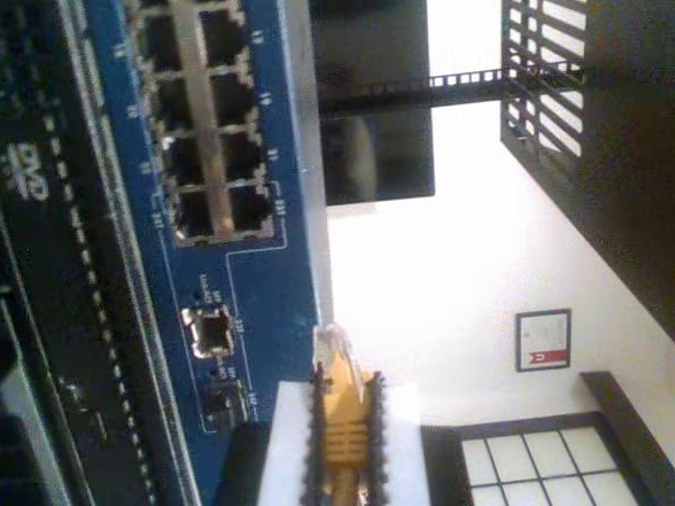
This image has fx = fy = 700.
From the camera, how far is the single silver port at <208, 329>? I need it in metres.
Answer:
0.19 m
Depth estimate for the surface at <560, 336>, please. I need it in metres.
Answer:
3.60 m
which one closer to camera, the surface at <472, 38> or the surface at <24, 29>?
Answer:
the surface at <24, 29>
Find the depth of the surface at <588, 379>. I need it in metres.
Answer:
3.68 m
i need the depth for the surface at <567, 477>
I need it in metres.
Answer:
3.08 m
